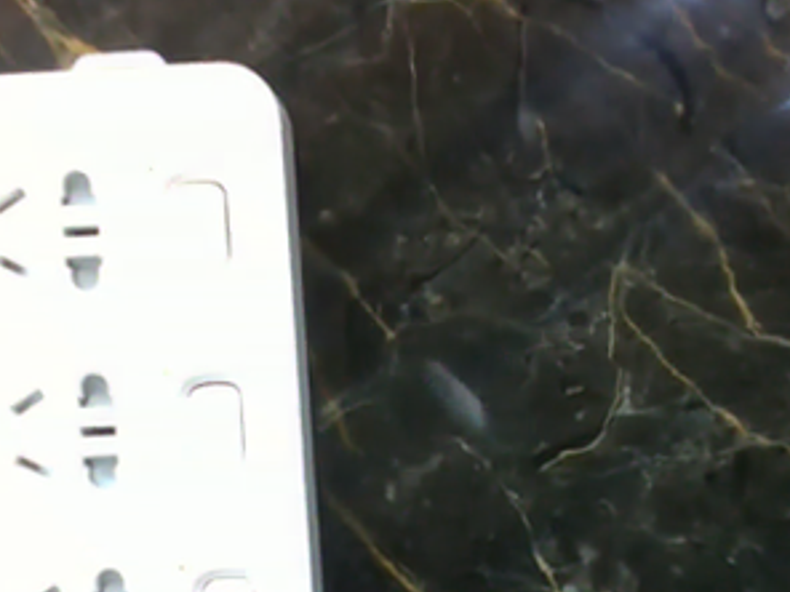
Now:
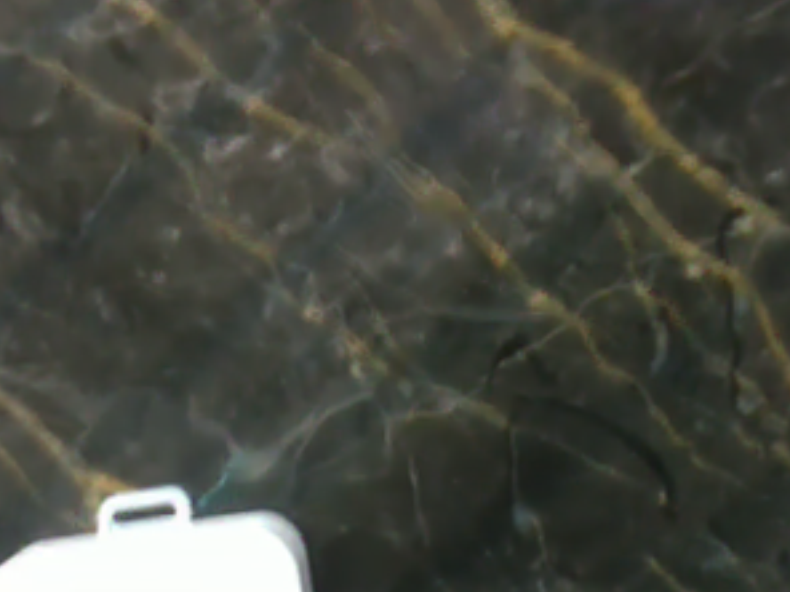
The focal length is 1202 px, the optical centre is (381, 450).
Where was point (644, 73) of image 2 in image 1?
out of view
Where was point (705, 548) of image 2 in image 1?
[720, 167]
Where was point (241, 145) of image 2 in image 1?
out of view
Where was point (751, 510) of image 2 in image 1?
[773, 129]
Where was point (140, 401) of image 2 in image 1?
out of view
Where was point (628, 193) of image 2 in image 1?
out of view
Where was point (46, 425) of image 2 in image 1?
out of view
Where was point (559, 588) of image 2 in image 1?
[559, 201]
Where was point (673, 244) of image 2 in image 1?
out of view
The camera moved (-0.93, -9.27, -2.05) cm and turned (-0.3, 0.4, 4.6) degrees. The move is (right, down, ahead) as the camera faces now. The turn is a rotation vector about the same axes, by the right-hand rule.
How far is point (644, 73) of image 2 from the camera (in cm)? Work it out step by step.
Same point in image 1: out of view, so can't triangulate
Estimated depth ≈ 27.8 cm
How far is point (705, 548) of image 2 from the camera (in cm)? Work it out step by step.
Same point in image 1: (720, 167)
Lens distortion: small
Corrected for the turn = (720, 167) rotated by (0.3, -0.4, -4.6) degrees = (687, 135)
Shift in y = 135 − 548 = -413 px
Pixels from centre = 135 − 450 = -315 px
Depth = (focal length × move down − pixels from centre × move ahead) / shift = (1202 × (-9.27) − (-315) × (-2.05)) / (-413) = (-11142.54 − 645.75) / (-413) = -11788.29 / (-413) = 28.5 cm
